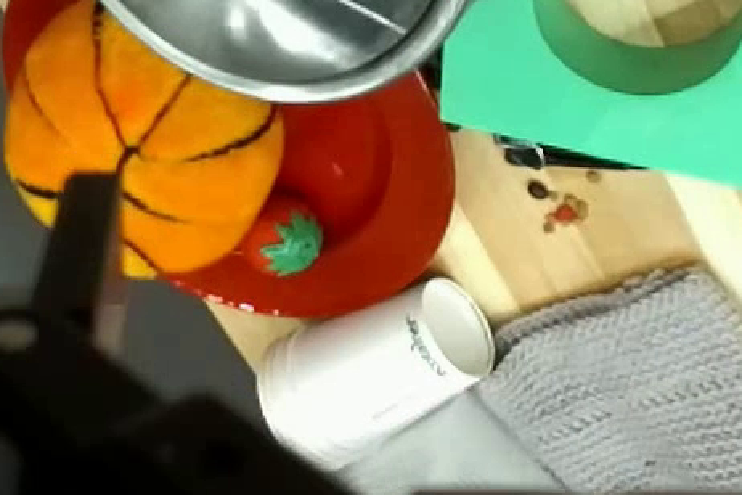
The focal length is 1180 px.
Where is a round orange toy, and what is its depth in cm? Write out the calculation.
Pixel: (113, 111)
Endpoints: (15, 82), (252, 220)
Apparent size = sqrt((252 - 15)^2 + (220 - 82)^2) = 274 px
True size: about 13.2 cm
Depth = focal length * true size / apparent size = 1180 * 13.2 / 274 = 56.8 cm
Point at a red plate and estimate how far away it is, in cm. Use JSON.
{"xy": [370, 148], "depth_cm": 59.5}
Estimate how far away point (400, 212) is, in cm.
59.8
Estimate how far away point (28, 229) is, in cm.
237.9
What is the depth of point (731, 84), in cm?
46.2
